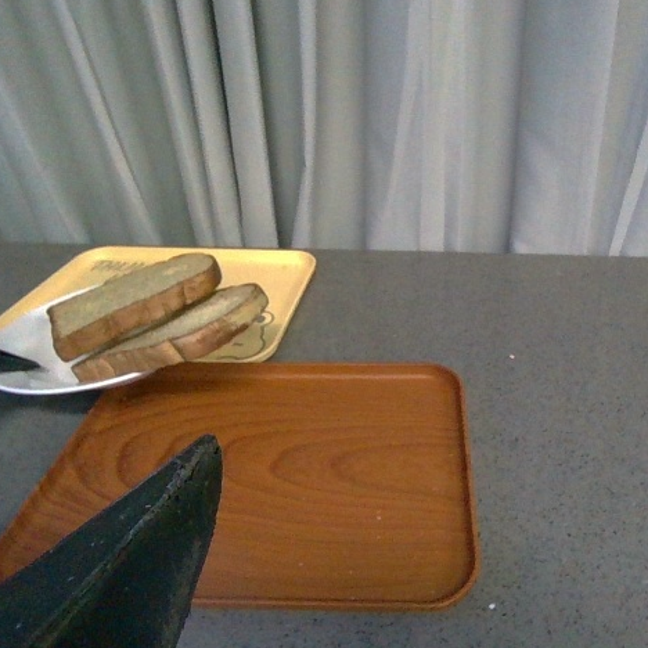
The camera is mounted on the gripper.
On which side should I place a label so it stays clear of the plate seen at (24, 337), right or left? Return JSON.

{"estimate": "right"}

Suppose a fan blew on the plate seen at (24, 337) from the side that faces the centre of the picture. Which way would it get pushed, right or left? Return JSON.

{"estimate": "left"}

